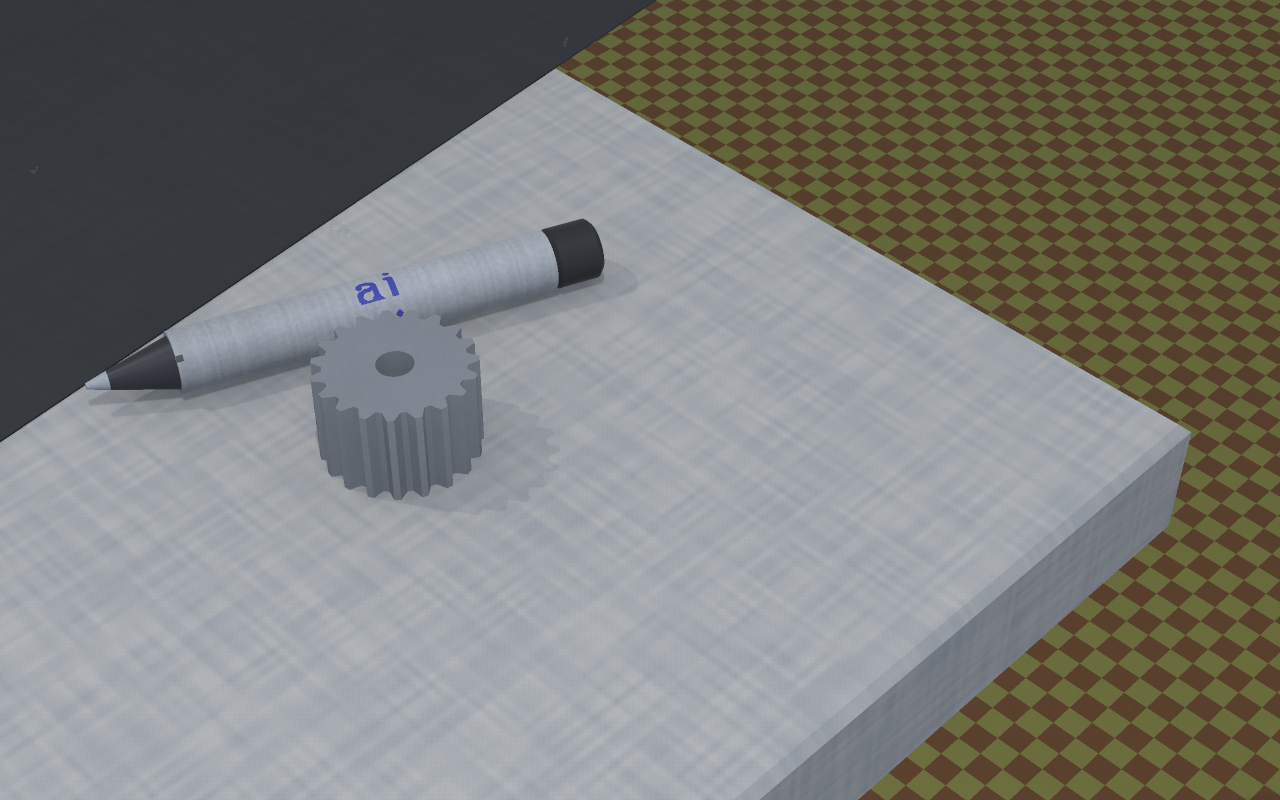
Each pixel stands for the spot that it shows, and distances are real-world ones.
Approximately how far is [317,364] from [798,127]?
1.462 m

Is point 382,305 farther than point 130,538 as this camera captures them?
Yes

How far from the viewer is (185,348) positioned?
406 millimetres

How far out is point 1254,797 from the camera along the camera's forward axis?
4.276 ft

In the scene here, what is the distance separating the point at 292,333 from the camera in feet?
1.354

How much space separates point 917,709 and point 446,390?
0.101 meters

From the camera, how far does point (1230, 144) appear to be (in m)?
1.809

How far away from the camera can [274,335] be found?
41.1 cm

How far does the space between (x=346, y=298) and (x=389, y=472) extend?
1.73 inches

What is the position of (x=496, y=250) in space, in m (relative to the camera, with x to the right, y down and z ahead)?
(-0.029, -0.030, 0.428)

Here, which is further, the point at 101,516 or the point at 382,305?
the point at 382,305

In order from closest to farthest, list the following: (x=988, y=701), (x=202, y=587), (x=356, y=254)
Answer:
(x=202, y=587) → (x=356, y=254) → (x=988, y=701)

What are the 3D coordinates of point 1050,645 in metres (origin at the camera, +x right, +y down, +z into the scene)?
(0.266, 0.159, 1.393)

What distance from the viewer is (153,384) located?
1.337ft

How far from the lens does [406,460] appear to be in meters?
0.390

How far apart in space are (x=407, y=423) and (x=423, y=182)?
9.7cm

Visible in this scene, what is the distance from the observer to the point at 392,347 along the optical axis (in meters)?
0.395
